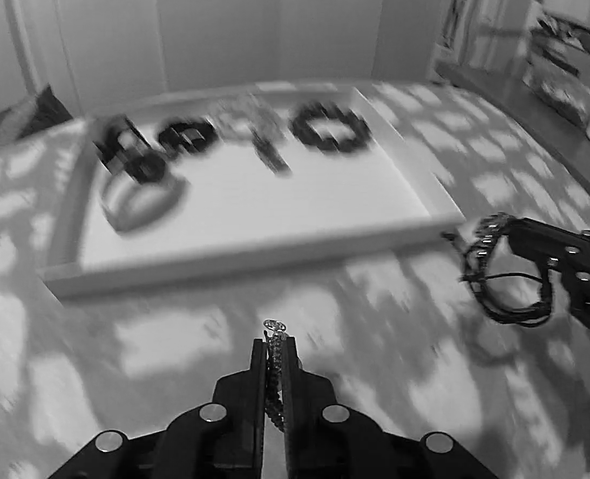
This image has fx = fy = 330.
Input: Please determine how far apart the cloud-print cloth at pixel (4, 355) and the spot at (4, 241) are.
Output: 5 in
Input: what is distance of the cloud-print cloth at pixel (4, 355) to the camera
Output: 6 in
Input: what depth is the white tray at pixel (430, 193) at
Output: 12 in
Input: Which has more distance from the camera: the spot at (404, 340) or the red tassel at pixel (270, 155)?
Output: The red tassel at pixel (270, 155)
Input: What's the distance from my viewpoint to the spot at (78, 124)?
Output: 14 in
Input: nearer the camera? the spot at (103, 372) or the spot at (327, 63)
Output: The spot at (103, 372)
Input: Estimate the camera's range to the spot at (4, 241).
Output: 9 in
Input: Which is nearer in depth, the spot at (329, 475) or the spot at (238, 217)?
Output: The spot at (329, 475)
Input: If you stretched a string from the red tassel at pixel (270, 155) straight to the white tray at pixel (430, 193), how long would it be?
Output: 6 in
